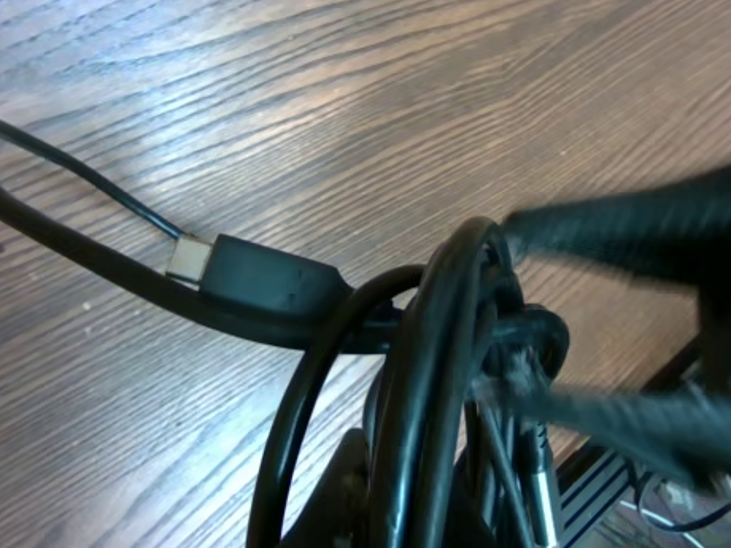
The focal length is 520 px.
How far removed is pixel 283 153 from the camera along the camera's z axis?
9.89 inches

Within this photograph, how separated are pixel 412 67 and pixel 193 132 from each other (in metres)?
0.118

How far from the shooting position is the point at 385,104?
0.269 metres

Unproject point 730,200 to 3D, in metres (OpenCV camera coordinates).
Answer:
(0.076, -0.015, 0.101)

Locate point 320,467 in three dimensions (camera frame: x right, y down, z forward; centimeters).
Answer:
(-0.7, 2.9, 7.7)

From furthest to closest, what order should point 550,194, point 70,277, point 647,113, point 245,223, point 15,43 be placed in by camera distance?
point 647,113 > point 550,194 > point 245,223 > point 70,277 > point 15,43

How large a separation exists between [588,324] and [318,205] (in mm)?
233

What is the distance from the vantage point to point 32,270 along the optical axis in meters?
0.216

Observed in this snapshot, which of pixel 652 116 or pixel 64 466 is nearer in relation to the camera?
pixel 64 466

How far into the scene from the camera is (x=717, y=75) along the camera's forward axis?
392 mm

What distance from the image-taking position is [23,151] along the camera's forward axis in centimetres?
20.7

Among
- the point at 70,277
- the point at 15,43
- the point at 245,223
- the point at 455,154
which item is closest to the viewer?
the point at 15,43

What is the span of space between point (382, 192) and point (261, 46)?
0.301 ft

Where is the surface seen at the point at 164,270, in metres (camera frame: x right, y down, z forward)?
(-0.089, -0.001, 0.237)

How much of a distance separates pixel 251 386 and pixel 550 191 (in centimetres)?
22.2

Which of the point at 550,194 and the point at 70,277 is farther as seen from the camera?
the point at 550,194

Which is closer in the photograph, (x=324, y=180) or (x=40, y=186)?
(x=40, y=186)

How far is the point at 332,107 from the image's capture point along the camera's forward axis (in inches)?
10.14

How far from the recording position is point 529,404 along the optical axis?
116mm

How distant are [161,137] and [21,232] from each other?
0.213ft

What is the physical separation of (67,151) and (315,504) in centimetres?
19.8

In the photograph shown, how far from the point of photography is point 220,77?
23.2 centimetres

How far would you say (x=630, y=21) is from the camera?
1.106 ft
